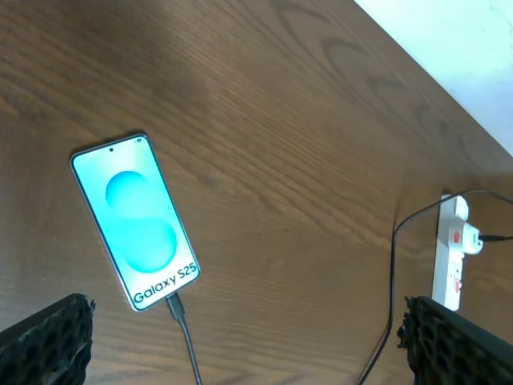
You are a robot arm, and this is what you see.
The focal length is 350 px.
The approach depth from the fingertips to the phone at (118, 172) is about 20.2 centimeters.
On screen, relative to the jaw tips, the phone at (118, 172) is higher.
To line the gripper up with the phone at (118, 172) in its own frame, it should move 11.0 centimeters to the left and 4.2 centimeters down.
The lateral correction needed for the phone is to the left.
